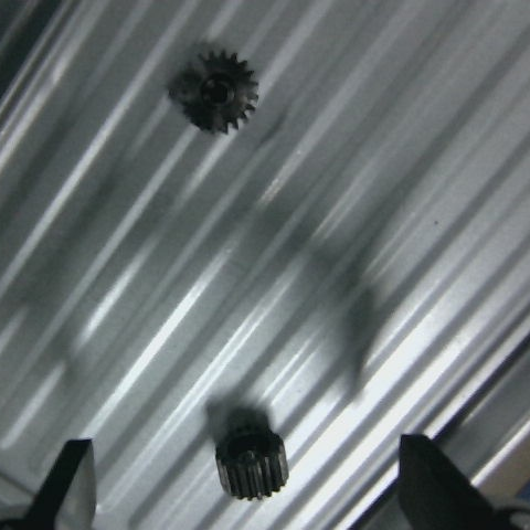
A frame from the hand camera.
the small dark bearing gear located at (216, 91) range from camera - 13.6 cm
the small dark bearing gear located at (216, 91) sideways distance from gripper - 0.9 cm left
